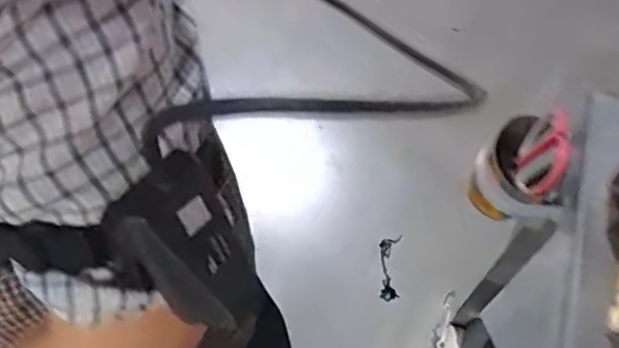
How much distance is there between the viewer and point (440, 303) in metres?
1.301

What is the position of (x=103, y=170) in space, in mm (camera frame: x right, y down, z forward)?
(-71, -1, 218)

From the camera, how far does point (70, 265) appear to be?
239mm

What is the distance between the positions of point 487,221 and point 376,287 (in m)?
0.286

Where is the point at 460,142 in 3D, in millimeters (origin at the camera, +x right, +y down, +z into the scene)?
(323, -67, 1292)

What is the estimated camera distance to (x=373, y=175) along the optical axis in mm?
1410

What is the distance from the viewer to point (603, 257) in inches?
18.87

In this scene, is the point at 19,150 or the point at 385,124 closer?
the point at 19,150

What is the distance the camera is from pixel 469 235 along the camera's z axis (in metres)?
1.289

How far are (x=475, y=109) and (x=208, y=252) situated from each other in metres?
1.108

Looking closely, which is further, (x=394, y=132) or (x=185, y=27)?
(x=394, y=132)

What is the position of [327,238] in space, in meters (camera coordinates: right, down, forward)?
(0.043, 0.150, 1.428)

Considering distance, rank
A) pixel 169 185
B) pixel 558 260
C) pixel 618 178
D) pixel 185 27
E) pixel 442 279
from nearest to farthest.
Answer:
1. pixel 169 185
2. pixel 185 27
3. pixel 618 178
4. pixel 558 260
5. pixel 442 279

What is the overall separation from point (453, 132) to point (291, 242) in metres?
0.457

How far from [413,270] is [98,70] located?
1206mm

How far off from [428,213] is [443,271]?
0.430 ft

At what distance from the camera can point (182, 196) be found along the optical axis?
20.5cm

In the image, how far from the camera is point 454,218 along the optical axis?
4.294 ft

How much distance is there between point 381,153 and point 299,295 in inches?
14.76

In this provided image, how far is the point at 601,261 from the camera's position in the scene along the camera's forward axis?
48.1cm

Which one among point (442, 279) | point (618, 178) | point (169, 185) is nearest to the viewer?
point (169, 185)

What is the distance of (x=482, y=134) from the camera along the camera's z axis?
126.3 centimetres
